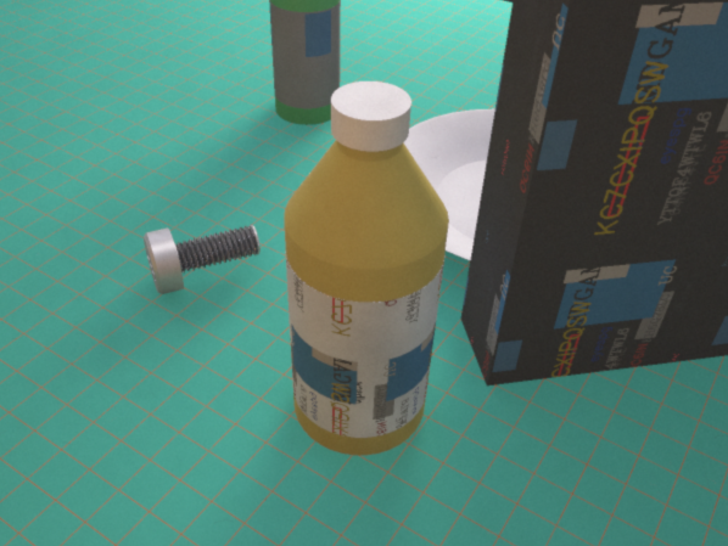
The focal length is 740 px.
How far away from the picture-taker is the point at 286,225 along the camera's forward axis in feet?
0.997

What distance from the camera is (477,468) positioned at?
36.5cm

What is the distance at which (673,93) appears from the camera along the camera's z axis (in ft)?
0.970

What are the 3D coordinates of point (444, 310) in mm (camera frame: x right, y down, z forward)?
(49, 23, 447)

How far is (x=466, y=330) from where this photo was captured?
43.1 centimetres

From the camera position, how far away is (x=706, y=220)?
0.348 meters

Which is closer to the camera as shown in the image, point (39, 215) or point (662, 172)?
point (662, 172)

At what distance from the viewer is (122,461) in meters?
0.363

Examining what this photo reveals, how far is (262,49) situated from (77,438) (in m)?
0.450

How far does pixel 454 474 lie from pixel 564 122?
0.579 feet

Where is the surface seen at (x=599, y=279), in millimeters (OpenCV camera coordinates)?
(116, 3, 362)

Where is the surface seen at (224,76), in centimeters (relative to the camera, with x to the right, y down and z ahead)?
(-12.5, -17.7, 66.3)

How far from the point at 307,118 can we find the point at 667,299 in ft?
1.083

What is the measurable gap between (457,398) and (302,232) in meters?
0.152

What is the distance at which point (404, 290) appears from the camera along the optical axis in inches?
11.75

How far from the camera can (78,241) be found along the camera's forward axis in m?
0.486

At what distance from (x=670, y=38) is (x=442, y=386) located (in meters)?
0.209

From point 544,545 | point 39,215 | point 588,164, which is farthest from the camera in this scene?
point 39,215

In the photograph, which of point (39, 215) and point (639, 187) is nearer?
point (639, 187)

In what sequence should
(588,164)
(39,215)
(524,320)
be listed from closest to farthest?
(588,164) < (524,320) < (39,215)

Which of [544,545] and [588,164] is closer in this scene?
[588,164]

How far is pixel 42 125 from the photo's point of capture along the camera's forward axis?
59.1 centimetres

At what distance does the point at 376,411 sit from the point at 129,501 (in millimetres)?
123
